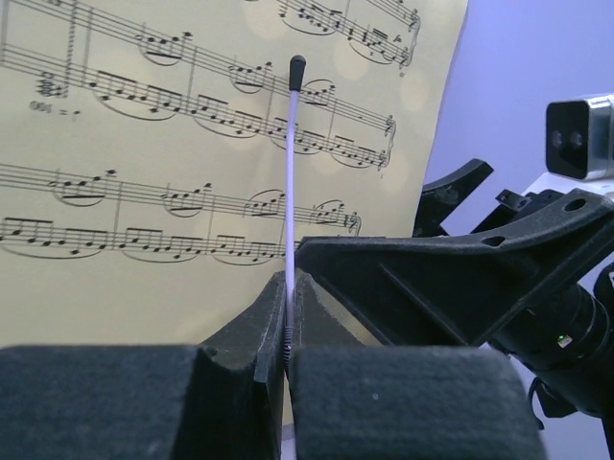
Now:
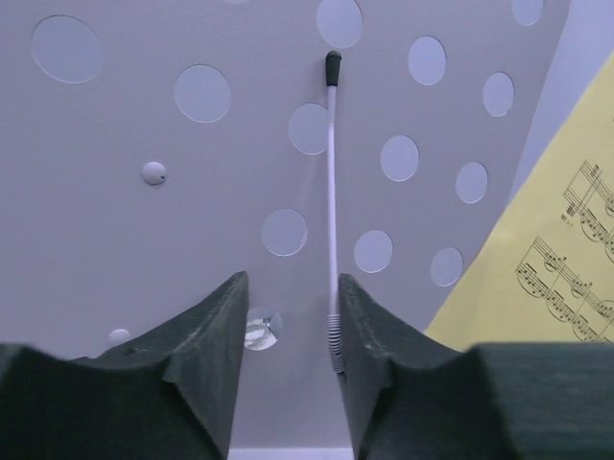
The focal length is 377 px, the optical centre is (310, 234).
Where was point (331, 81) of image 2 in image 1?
moved
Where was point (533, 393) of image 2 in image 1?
on the gripper
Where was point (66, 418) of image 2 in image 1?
on the gripper
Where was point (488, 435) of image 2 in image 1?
on the gripper
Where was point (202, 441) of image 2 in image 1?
on the gripper
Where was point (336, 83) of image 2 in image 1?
moved
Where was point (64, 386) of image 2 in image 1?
on the gripper
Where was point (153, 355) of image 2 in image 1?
on the gripper
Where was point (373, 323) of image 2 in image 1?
on the gripper
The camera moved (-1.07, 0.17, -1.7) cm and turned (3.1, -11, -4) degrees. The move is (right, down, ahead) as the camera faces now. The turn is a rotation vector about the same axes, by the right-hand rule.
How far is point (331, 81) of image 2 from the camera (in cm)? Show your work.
Same point in image 1: it moved, so can't triangulate
Estimated depth ≈ 15.1 cm
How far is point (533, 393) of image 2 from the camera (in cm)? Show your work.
Same point in image 1: it moves with the camera, so can't triangulate
Estimated depth ≈ 3.1 cm
